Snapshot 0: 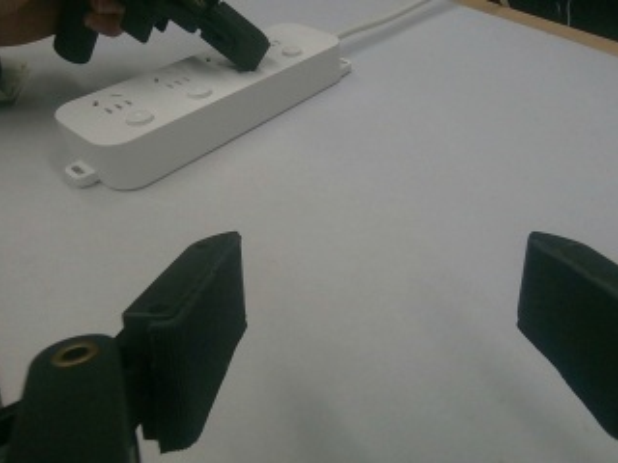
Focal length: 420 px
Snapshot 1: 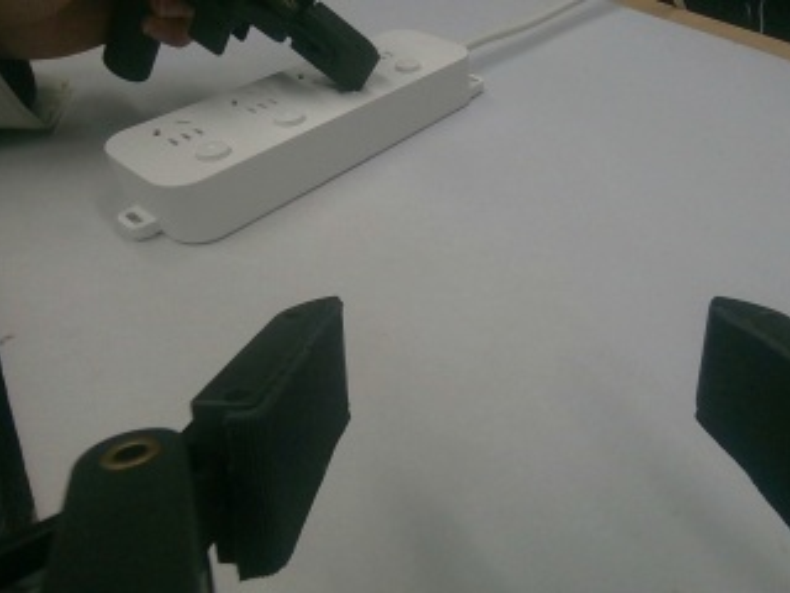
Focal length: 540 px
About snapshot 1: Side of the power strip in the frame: left.
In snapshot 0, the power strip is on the left.
